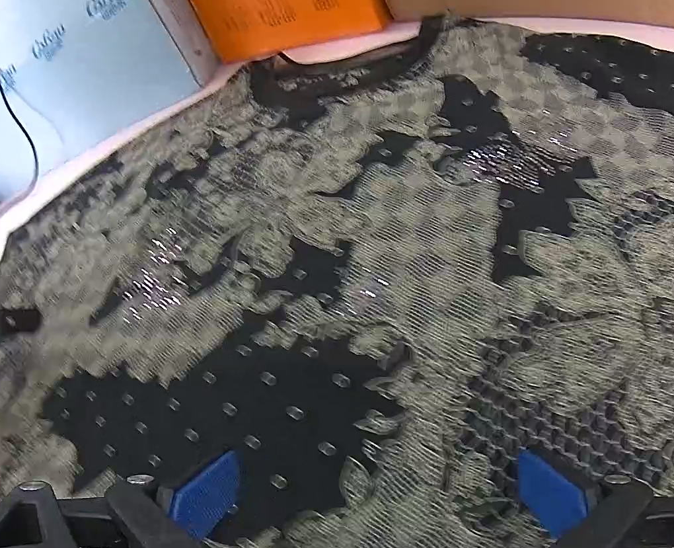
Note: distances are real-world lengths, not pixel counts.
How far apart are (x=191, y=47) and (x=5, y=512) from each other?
474 millimetres

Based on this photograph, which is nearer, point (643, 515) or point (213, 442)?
point (643, 515)

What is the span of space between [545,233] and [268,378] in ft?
0.49

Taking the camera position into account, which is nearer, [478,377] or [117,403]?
[478,377]

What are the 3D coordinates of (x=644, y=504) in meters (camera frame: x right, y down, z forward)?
(0.055, 0.040, 0.069)

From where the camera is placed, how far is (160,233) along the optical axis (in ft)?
1.13

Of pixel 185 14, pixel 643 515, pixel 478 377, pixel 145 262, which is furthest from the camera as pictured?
pixel 185 14

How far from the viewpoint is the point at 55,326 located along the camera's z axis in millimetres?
328

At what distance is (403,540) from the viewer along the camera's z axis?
158 mm

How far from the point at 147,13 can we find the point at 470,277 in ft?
1.29

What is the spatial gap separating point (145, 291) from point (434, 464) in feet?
0.72

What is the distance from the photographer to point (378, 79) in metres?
0.37

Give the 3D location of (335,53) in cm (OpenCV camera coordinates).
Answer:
(-0.5, -20.3, 42.5)

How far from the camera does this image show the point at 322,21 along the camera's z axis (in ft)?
1.40

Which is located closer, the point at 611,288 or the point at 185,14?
the point at 611,288

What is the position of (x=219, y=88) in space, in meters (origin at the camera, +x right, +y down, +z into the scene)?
(-0.117, -0.184, 0.458)

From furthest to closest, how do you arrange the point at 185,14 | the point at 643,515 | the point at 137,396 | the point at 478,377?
1. the point at 185,14
2. the point at 137,396
3. the point at 478,377
4. the point at 643,515

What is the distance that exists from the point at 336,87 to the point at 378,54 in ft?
0.17

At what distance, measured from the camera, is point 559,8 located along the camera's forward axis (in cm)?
33.0

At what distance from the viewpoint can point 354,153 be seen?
31.8cm

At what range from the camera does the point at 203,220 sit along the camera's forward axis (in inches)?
13.00

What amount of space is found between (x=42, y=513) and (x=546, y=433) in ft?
0.53

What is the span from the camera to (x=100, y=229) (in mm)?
385
